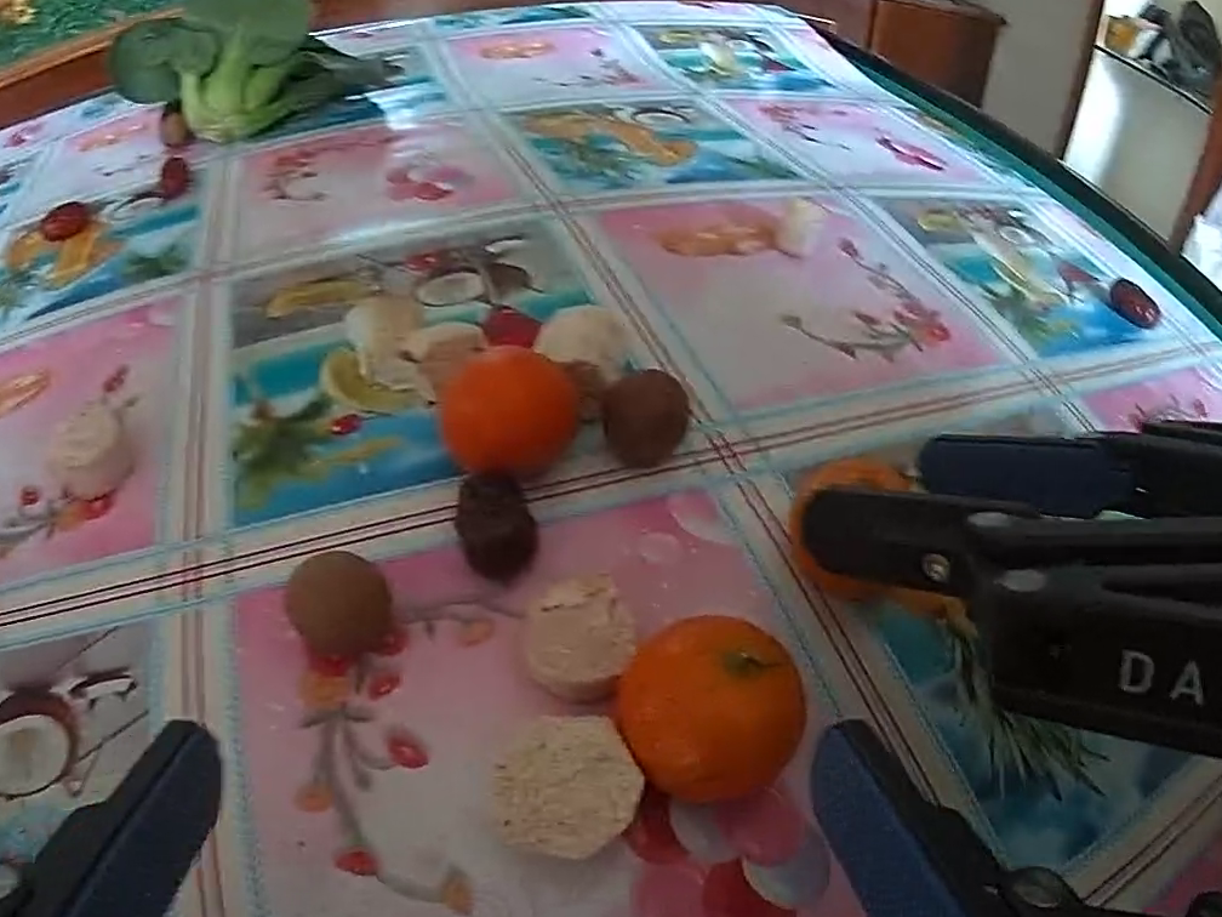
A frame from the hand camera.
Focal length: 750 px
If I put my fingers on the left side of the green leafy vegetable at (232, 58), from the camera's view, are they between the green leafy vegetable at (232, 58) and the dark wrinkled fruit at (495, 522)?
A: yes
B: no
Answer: B: no
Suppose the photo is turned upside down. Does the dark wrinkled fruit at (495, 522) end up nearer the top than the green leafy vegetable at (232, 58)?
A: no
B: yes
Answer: B: yes
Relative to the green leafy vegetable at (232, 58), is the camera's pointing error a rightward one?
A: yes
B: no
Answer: A: yes
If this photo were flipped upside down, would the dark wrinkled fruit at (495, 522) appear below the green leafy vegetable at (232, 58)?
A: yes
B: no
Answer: B: no
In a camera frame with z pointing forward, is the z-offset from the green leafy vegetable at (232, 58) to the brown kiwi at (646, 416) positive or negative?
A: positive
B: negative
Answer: B: negative
